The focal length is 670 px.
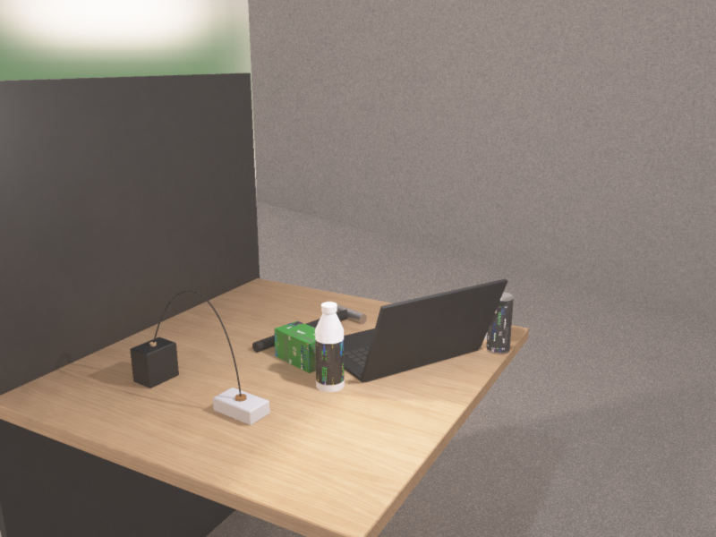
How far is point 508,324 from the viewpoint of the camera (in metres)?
1.50

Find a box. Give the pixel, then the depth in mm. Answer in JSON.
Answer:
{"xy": [296, 345], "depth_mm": 1441}

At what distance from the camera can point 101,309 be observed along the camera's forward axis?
60.31 inches

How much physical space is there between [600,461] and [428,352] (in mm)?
1277

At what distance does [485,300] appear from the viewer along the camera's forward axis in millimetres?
1429

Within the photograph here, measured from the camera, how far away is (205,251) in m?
1.82

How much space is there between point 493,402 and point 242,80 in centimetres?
166.9

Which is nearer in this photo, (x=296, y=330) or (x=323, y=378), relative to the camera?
(x=323, y=378)

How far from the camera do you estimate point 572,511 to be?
2.12m

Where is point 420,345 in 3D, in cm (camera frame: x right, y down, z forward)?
(13.0, 16.0, 140.7)

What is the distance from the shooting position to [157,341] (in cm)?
140.1

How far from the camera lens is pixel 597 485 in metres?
2.24

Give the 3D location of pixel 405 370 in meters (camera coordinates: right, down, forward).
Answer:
(0.102, 0.219, 1.439)

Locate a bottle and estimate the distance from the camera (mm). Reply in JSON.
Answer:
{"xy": [329, 350], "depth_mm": 1323}

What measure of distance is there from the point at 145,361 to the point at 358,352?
1.488 feet

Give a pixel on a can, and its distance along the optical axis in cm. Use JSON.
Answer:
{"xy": [501, 326], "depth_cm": 149.8}

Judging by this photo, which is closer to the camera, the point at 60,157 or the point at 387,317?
the point at 387,317

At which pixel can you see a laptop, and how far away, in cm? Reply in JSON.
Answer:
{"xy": [422, 331], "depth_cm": 138.2}

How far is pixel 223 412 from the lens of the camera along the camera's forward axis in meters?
1.26

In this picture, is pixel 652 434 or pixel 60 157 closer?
pixel 60 157

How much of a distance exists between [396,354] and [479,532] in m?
0.93
